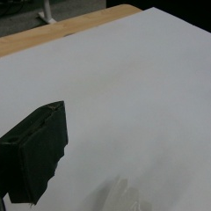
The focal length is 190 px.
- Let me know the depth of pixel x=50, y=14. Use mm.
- 1673 mm.
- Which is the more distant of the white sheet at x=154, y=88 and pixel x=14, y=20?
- It would be pixel x=14, y=20.
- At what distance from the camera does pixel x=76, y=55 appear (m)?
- About 0.339 m from the camera.
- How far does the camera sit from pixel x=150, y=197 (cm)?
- The depth is 18.3 cm.
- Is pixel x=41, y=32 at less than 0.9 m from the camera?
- yes
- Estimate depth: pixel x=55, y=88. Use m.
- Roughly 0.282 m.
